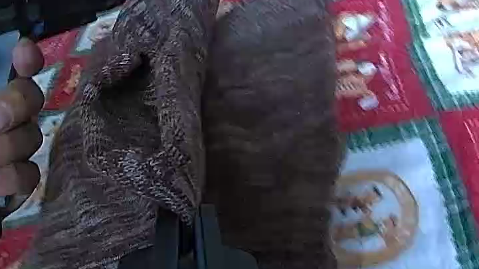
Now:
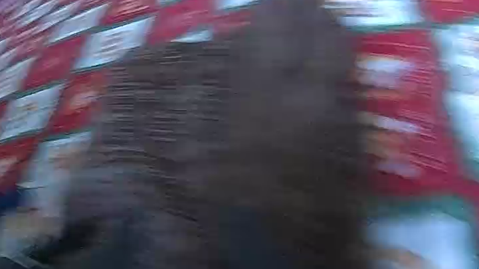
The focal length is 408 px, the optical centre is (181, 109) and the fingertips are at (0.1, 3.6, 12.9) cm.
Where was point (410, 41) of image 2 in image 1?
[379, 0]
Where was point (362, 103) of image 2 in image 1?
[332, 53]
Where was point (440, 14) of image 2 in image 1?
out of view
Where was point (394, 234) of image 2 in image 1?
[363, 160]
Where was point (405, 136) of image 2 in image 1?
[371, 77]
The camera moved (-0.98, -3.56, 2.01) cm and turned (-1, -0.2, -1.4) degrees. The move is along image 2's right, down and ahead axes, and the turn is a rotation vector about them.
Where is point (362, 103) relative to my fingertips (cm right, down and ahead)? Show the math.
Same point in image 1: (332, 53)
Lens distortion: significant, but it mostly cancels in the depth
With the camera's turn undone = (332, 53) rotated by (1, 0.2, 1.4) degrees = (335, 49)
Disparity in y = 49 - 103 = -54 px
Pixels from centre = 49 - 109 = -60 px
Depth = (focal length · move down - pixels from centre · move ahead) / disparity = (408 · (-3.56) - (-60) · 2.01) / (-54) = (-1452.48 - (-120.6)) / (-54) = -1331.88 / (-54) = 24.7 cm
Right of the camera ≈ 11.7 cm
Down from the camera ≈ -0.4 cm
Offset = (right, down, depth) - fingertips = (11.7, -0.4, 24.7) - (0.1, 3.6, 12.9) = (11.6, -4.0, 11.8) cm
Would closing now pinch that exact spot? no
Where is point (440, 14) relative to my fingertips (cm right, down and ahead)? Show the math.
Same point in image 1: out of view, so can't triangulate
Depth by eye ≈ 26.2 cm
Right of the camera ≈ 19.9 cm
Down from the camera ≈ -7.4 cm
Offset = (right, down, depth) - fingertips = (19.9, -7.4, 26.2) - (0.1, 3.6, 12.9) = (19.8, -11.0, 13.3) cm
Would closing now pinch that exact spot? no
